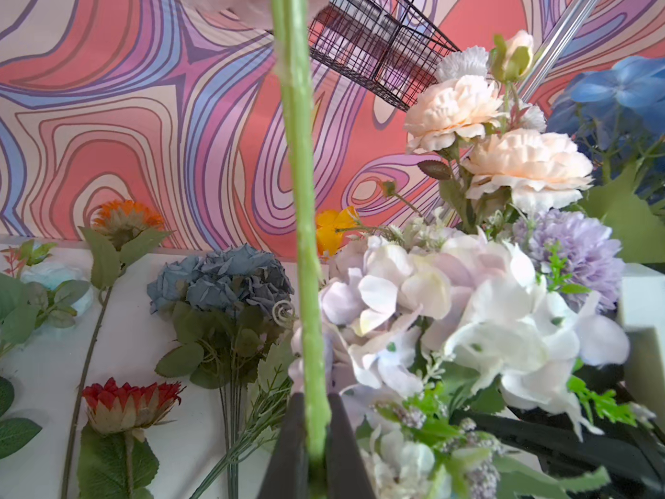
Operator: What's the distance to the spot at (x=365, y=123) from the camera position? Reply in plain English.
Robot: The spot at (x=365, y=123) appears at a camera distance of 63.6 centimetres.
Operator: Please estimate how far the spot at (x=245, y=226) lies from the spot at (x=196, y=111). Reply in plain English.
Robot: The actual distance between the spot at (x=245, y=226) and the spot at (x=196, y=111) is close to 22.9 centimetres.
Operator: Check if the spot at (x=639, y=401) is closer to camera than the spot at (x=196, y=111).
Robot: Yes.
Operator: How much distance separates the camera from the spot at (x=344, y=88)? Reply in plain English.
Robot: From the viewpoint of this photo, the spot at (x=344, y=88) is 57.1 centimetres away.
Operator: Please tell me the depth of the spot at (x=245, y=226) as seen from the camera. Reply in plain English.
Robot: From the look of it, the spot at (x=245, y=226) is 63.8 centimetres from the camera.
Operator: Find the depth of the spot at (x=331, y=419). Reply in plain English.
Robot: The range from the camera to the spot at (x=331, y=419) is 8.2 centimetres.
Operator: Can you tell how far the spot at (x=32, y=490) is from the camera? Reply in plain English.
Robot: From where the picture was taken, the spot at (x=32, y=490) is about 26.6 centimetres away.
